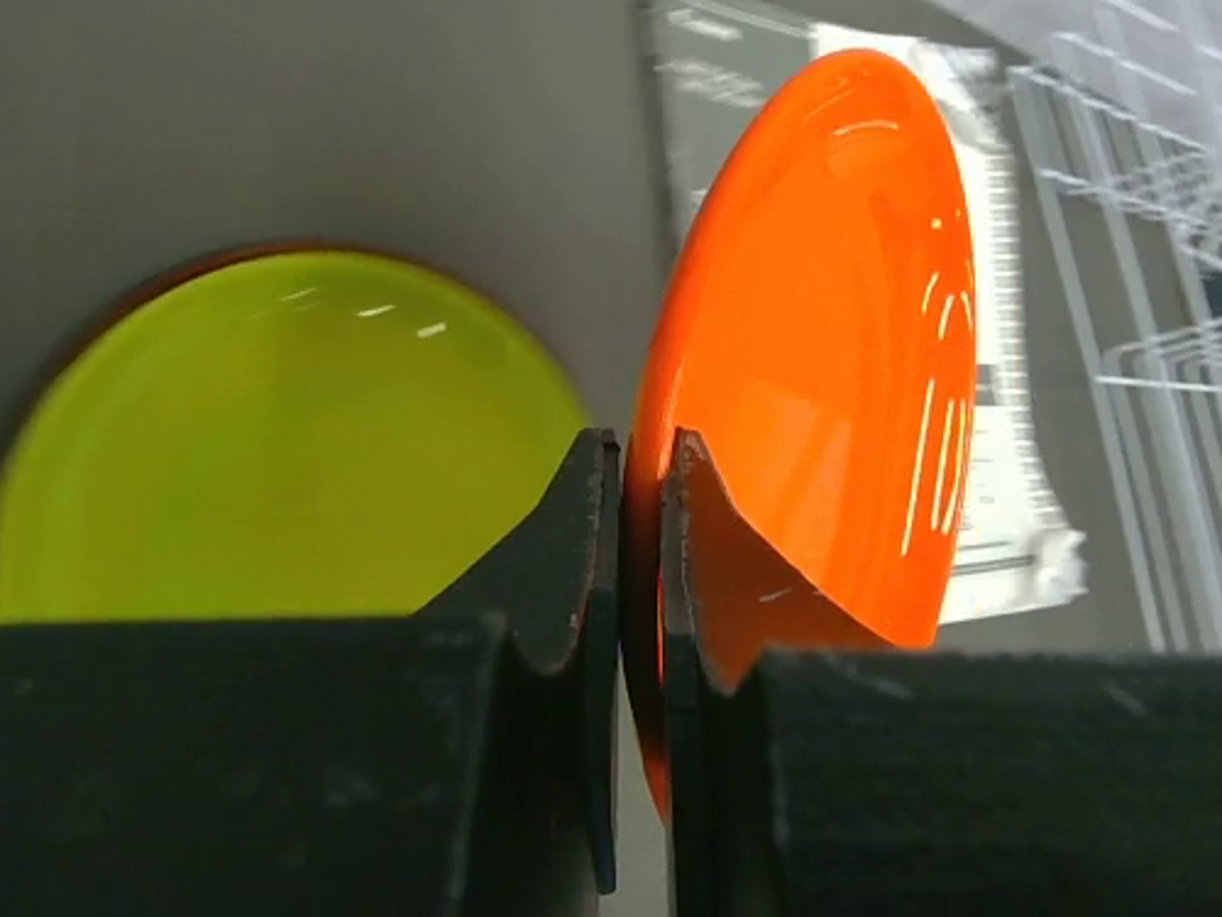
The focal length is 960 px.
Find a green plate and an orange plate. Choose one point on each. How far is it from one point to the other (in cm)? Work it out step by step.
Green plate: pixel (306, 434), depth ~ 24.5 cm
Orange plate: pixel (815, 331), depth ~ 19.5 cm
Offset across the image ~ 12.4 cm
Depth offset = 24.5 - 19.5 = 5.0 cm
Distance = sqrt(offset across the image**2 + depth offset**2) = sqrt(12.4**2 + 5.0**2) = 13.4 cm
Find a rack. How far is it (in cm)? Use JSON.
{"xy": [1169, 121], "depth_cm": 63.7}
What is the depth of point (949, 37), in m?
0.51
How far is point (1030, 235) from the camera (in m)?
0.49
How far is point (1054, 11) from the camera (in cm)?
53.3
